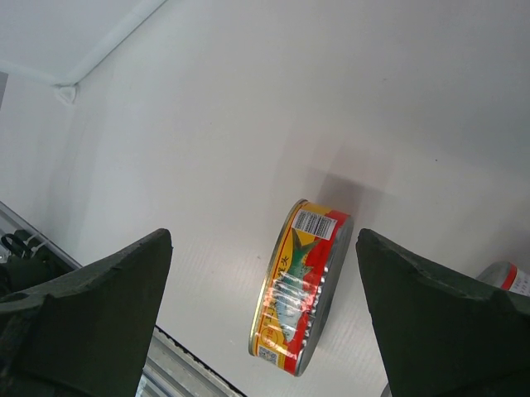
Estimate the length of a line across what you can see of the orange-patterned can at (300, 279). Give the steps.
Real span ≈ 13.2 cm
Edges: (274, 364), (324, 207)
Span in pixels = sqrt((324 - 274)^2 + (364 - 207)^2) = 165 px
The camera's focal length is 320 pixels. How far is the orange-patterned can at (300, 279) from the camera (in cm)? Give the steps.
Depth = focal length * real span / span in pixels = 320 * 13.2 / 165 = 25.6 cm
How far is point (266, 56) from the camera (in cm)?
33.2
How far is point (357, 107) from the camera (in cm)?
29.3
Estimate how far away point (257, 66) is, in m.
0.34
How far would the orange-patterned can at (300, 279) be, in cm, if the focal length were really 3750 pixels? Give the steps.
Depth = focal length * real span / span in pixels = 3750 * 13.2 / 165 = 300.0 cm
